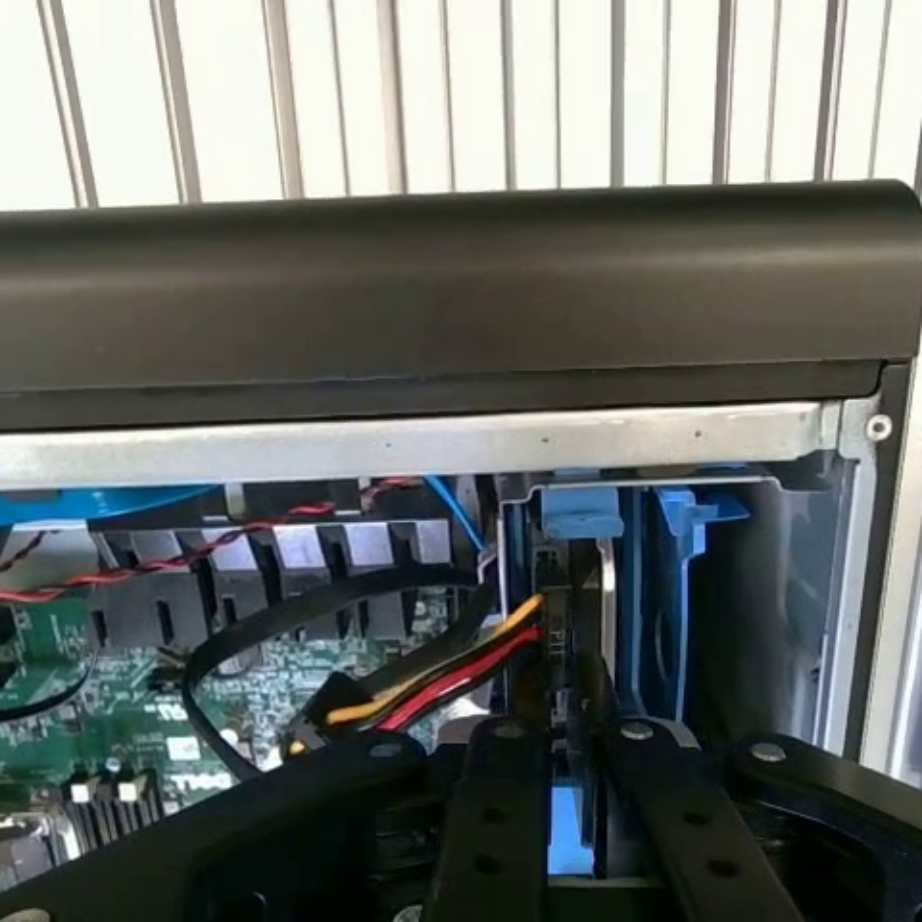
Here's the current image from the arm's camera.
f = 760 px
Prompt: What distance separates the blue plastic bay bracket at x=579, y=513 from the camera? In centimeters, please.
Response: 15.6 centimeters

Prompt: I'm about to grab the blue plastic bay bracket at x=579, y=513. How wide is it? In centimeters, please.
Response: 1.0 centimeters

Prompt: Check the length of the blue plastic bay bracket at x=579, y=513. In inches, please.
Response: 0.6 inches

